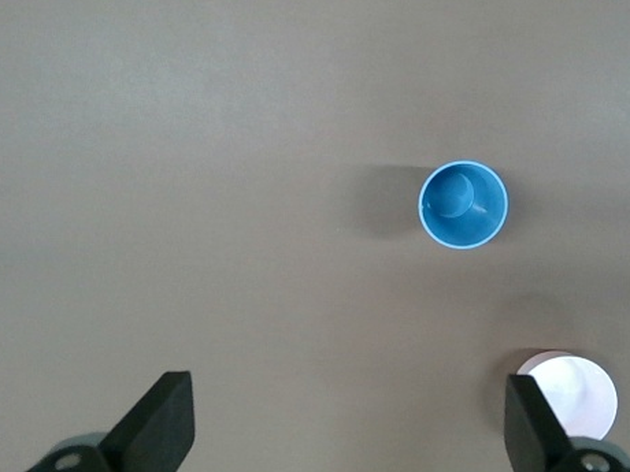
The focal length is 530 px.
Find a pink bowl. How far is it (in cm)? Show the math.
Position in the image: (573, 393)
Edge pixels: (545, 351), (609, 430)
Apparent size = sqrt((609 - 545)**2 + (430 - 351)**2) = 102 px
Actual size ~ 12.2 cm
Distance from the camera = focal length * actual size / apparent size = 530 * 12.2 / 102 = 63.4 cm
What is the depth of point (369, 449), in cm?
63.9
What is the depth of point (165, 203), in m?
0.598
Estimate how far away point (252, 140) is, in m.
0.591
